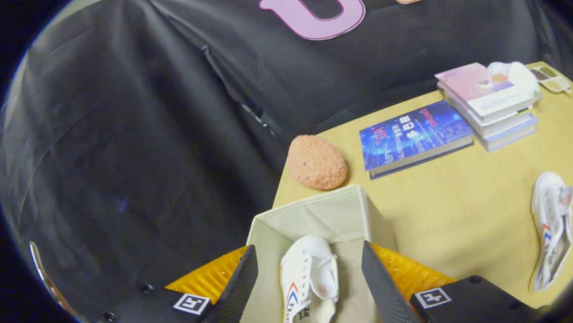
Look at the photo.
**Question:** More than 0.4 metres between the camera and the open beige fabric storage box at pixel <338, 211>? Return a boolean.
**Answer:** False

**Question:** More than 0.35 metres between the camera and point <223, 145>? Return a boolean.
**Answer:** True

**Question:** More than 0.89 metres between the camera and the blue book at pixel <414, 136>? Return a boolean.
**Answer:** False

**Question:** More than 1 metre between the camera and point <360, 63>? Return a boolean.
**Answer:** False

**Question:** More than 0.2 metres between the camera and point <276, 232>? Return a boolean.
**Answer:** True

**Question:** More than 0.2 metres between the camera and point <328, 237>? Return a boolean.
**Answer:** True

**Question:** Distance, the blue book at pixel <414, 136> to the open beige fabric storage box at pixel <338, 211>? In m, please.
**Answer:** 0.292 metres.

